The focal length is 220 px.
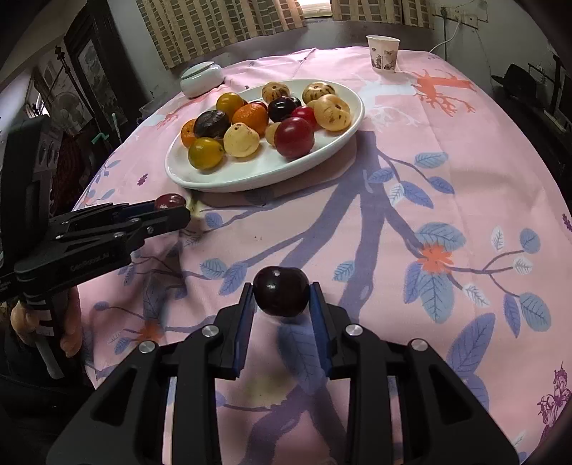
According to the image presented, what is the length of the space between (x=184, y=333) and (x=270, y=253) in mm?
90

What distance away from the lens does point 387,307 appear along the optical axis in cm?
11.9

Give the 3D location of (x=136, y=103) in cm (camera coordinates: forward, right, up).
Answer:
(120.6, -114.4, 101.9)

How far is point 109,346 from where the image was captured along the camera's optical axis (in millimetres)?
132

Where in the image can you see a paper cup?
[383, 54]

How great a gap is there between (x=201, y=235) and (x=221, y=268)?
0.149ft

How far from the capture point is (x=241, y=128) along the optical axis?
21.0cm

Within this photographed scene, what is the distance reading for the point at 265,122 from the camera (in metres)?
0.240

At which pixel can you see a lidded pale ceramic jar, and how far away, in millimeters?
[201,79], 476 millimeters

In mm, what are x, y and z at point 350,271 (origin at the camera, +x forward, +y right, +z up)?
(141, 45, -25)

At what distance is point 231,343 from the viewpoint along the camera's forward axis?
2.91 inches

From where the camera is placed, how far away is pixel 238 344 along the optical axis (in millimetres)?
75

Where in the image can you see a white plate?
[250,175]

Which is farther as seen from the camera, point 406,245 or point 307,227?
point 307,227

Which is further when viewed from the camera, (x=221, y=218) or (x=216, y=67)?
(x=216, y=67)

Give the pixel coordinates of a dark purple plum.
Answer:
[281,292]

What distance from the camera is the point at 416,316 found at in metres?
0.109

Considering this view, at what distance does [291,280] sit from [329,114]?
0.173 metres

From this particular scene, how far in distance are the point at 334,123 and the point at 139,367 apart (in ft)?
0.788

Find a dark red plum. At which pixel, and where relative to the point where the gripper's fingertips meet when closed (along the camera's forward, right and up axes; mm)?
[170,201], offset (42, -99, 65)

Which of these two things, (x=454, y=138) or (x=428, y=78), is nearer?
(x=454, y=138)

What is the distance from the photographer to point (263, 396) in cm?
10.4
